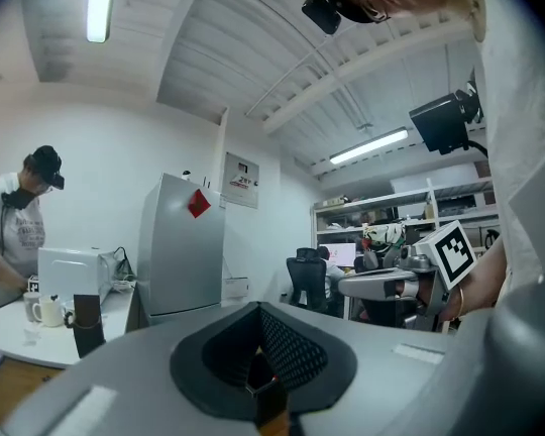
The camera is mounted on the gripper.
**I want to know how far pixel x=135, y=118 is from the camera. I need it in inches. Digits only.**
43.5

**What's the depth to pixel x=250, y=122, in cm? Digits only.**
197.1

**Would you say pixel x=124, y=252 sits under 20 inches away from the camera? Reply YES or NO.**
NO

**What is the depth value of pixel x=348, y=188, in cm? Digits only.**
341.2

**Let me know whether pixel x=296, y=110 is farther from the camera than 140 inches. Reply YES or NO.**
NO

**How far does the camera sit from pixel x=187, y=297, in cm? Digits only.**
78.8

